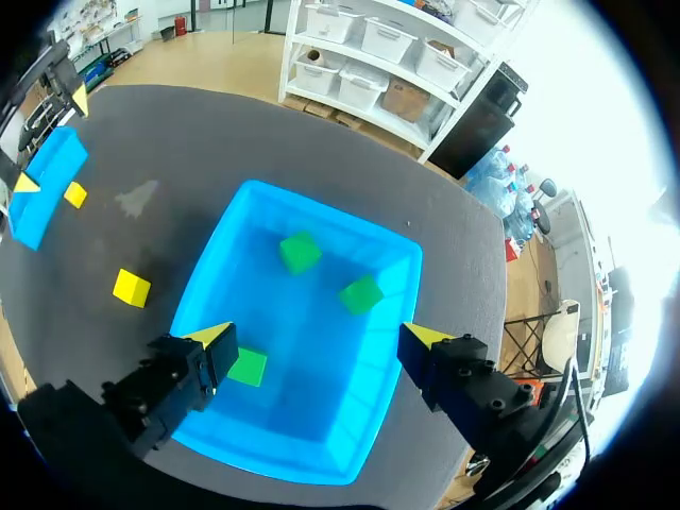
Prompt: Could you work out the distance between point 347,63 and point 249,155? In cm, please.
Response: 134.7

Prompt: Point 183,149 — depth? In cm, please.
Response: 25.9

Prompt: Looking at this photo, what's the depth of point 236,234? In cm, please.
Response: 19.6

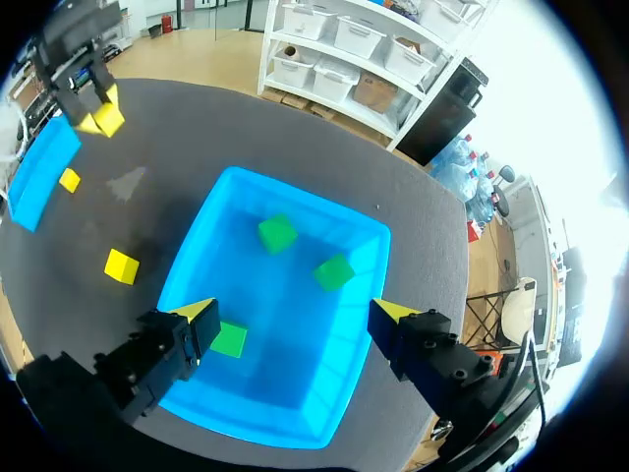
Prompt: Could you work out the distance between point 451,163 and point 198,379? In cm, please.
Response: 162.1

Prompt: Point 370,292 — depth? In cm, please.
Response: 16.9

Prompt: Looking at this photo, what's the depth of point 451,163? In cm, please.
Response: 111.7

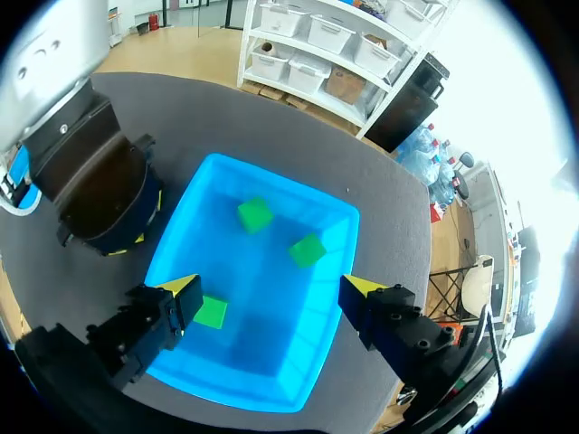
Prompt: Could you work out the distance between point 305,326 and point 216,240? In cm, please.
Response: 14.1

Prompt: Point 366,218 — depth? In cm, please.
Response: 27.6

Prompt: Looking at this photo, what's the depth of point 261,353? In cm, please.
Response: 17.7

